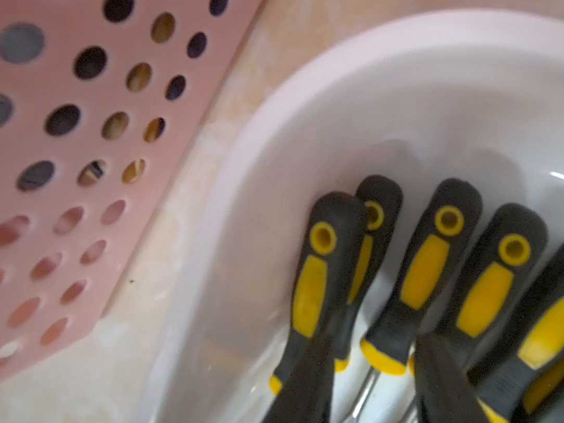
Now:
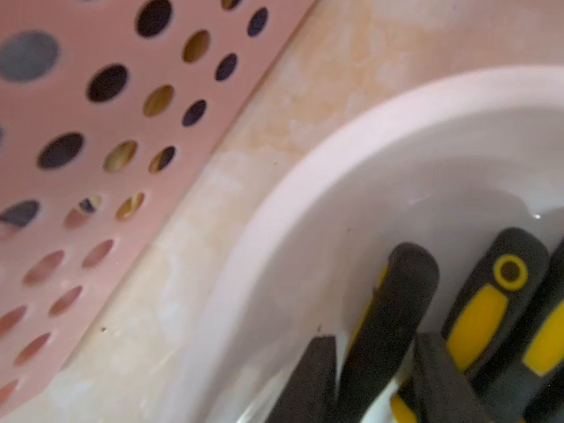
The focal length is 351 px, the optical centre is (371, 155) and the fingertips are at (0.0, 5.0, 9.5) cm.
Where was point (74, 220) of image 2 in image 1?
[86, 180]
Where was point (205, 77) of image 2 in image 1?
[179, 55]
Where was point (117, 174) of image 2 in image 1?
[115, 141]
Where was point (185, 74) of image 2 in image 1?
[158, 52]
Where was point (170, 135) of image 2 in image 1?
[157, 108]
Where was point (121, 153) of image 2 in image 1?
[117, 123]
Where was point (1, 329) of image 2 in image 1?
[43, 272]
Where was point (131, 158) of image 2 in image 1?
[125, 128]
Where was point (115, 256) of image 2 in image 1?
[128, 216]
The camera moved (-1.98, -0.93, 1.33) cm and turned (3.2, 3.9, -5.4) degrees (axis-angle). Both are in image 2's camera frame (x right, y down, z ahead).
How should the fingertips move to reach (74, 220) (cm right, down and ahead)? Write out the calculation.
Match in image 1: (86, 180)
Lens distortion: small
With the camera's turn undone = (86, 180) rotated by (-3.2, -3.9, 5.4) degrees = (41, 172)
Disparity in y = 172 - 220 = -48 px
Pixels from centre = 172 - 155 = 17 px
Depth = (focal length × move down - pixels from centre × move ahead) / disparity = (351 × (-0.93) - 17 × 1.33) / (-48) = (-326.43 - 22.61) / (-48) = -349.04 / (-48) = 7.3 cm
Right of the camera = (x - centre x) × depth / focal length = (74 - 371) × 7.3 / 351 = -6.2 cm
Down from the camera = (y - centre y) × depth / focal length = (220 - 155) × 7.3 / 351 = 1.4 cm
Offset = (right, down, depth) - fingertips = (-6.2, 1.4, 7.3) - (0.0, 5.0, 9.5) = (-6.2, -3.6, -2.2) cm
Is that point where the fingertips would close? no
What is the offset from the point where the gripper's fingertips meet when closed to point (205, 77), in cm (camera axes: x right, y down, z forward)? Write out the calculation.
Match in image 1: (179, 55)
Lens distortion: small
With the camera's turn undone = (179, 55) rotated by (-3.2, -3.9, 5.4) degrees = (160, 53)
Disparity in x = 160 - 205 = -45 px
Pixels from centre = 160 - 371 = -211 px
Depth = (focal length × move right - pixels from centre × move ahead) / disparity = (351 × (-1.98) - (-211) × 1.33) / (-45) = (-694.98 - (-280.63)) / (-45) = -414.35 / (-45) = 9.2 cm
Right of the camera ≈ -4.4 cm
Down from the camera ≈ -1.9 cm
Offset = (right, down, depth) - fingertips = (-4.4, -1.9, 9.2) - (0.0, 5.0, 9.5) = (-4.4, -6.9, -0.3) cm
Is that point where the fingertips would close? no
